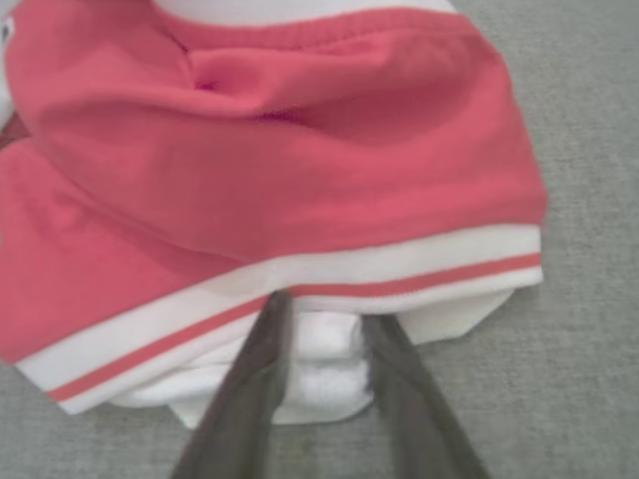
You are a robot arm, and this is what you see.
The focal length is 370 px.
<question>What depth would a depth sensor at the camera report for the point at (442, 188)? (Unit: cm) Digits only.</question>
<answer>9.1</answer>
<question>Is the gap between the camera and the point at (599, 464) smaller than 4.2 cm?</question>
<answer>No</answer>
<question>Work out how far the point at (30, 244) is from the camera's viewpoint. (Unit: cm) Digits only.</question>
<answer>9.0</answer>
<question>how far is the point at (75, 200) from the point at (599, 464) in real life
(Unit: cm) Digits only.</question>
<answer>14.2</answer>
